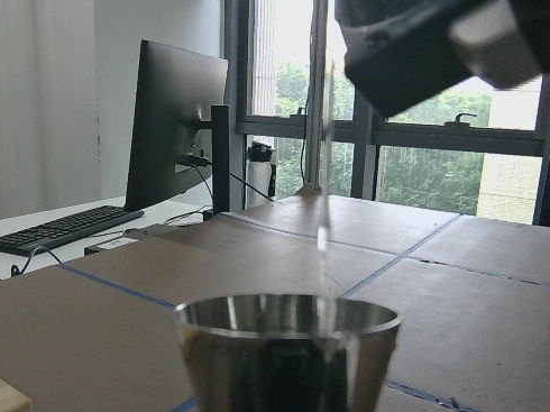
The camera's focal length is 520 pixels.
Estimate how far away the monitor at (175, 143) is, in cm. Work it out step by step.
Physical span: about 31.1 cm
Edges: (170, 197), (184, 51)
Span in pixels = sqrt((184 - 170)^2 + (197 - 51)^2) = 147 px
Depth = focal length * physical span / span in pixels = 520 * 31.1 / 147 = 110.0 cm
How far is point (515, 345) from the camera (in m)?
0.583
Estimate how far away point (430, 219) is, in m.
1.157
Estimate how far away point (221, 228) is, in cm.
103.6
